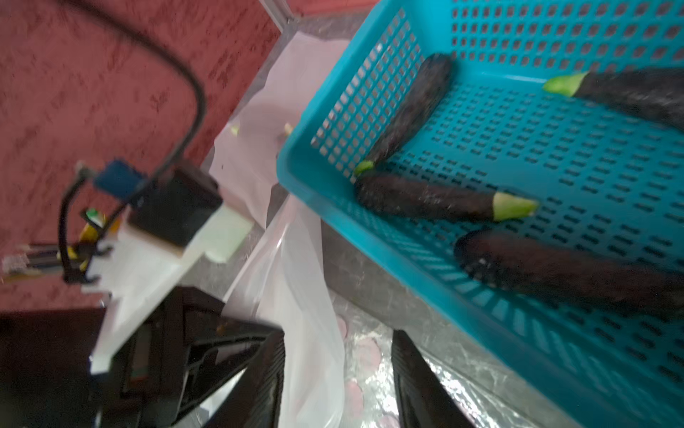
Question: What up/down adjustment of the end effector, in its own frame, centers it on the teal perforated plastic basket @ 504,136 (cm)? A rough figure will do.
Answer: 4 cm up

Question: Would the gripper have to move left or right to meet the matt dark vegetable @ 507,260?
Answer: Right

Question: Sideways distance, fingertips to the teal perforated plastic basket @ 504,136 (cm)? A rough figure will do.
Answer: 16 cm to the right

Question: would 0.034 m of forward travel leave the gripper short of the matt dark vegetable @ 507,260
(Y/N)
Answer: Y

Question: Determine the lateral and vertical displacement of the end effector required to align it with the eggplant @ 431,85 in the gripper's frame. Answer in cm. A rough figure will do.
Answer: 10 cm to the right, 8 cm up

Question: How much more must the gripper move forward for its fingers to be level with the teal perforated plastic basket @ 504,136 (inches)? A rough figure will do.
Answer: 7 in

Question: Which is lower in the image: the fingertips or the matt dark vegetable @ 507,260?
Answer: The fingertips

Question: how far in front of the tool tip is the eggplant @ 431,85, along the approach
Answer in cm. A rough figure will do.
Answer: 22 cm

